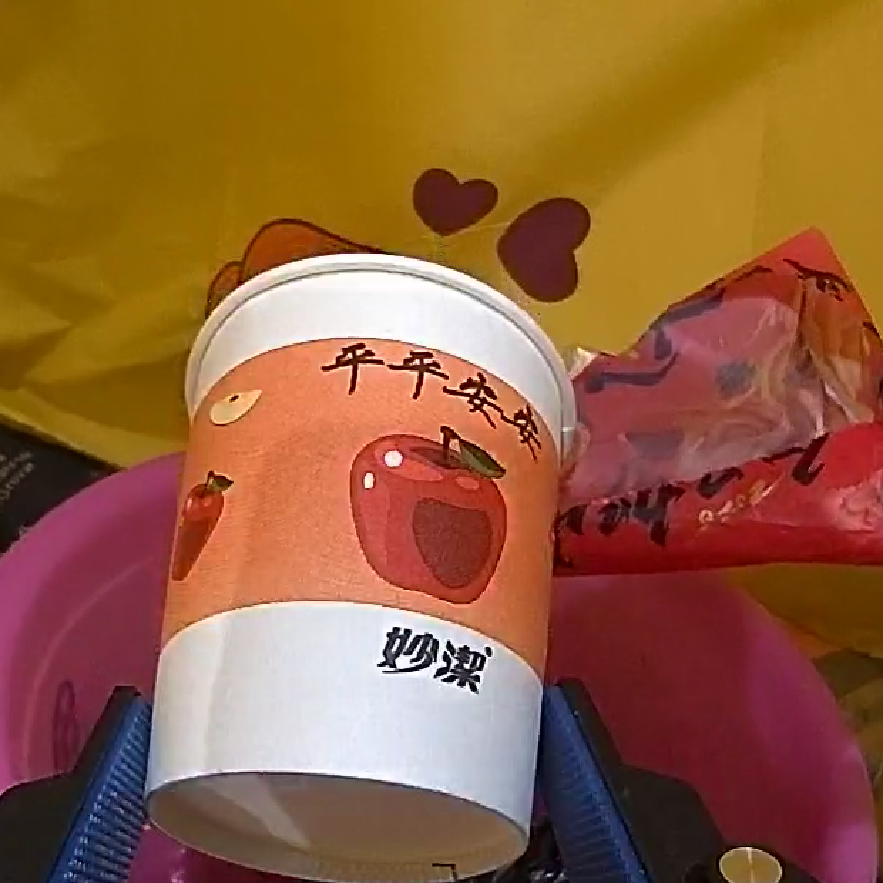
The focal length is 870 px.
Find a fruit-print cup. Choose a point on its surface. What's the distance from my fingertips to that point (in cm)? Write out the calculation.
Where the fingertips would meet: at (345, 717), depth ≈ 13.1 cm
Fruit-print cup: at (355, 628), depth ≈ 10.0 cm
Forward = object depth - fingertip depth = 10.0 - 13.1 = -3.1 cm
Right of the fingertips ≈ 0.1 cm
Down from the fingertips ≈ -1.9 cm
Distance = √(forward² + right² + down²) = √((-3.1)² + 0.1² + (-1.9)²) = 3.6 cm
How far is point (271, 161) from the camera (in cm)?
39.8
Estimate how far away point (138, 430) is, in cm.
51.2
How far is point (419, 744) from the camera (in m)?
0.10
